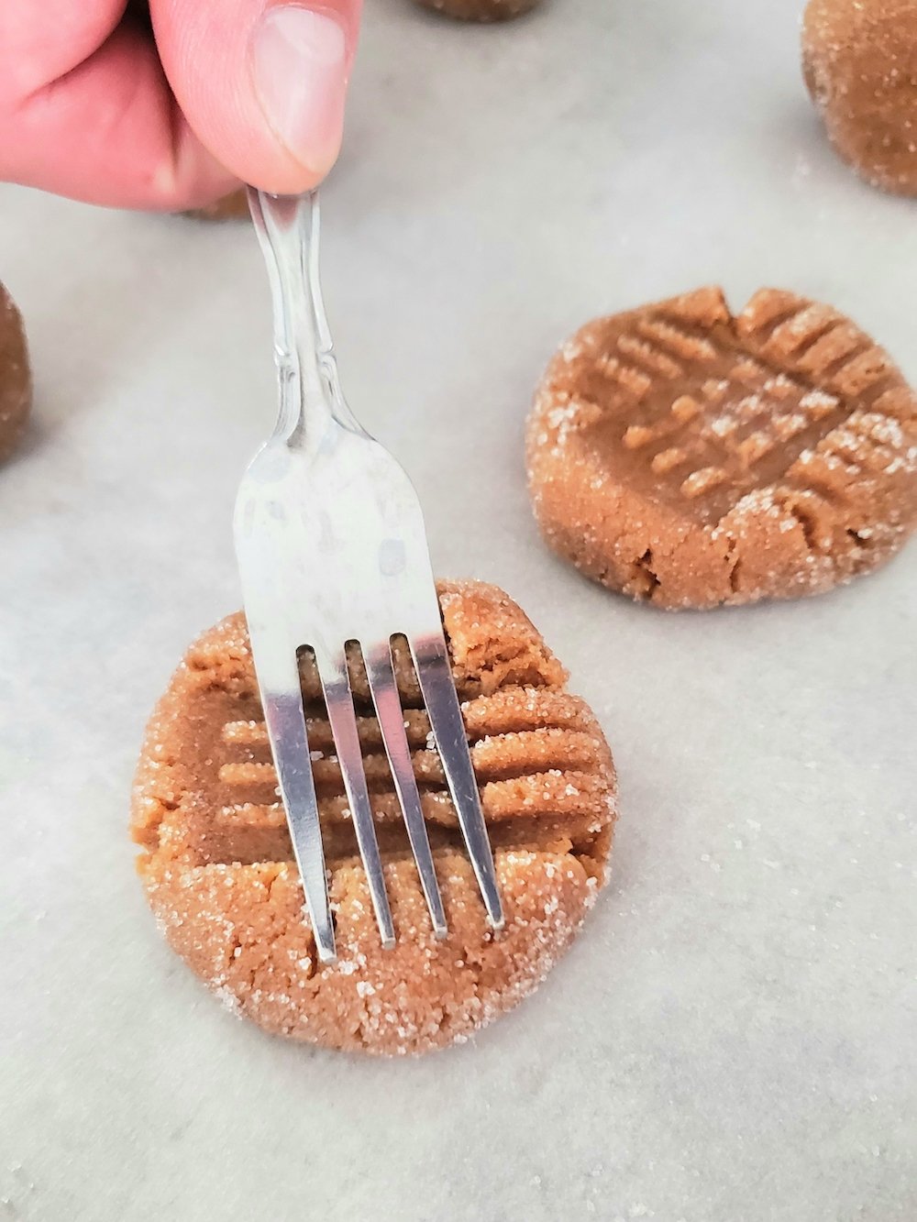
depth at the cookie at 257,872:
21.0 centimeters.
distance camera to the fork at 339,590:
21.2 centimeters.
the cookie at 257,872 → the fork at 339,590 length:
3.6 centimeters.
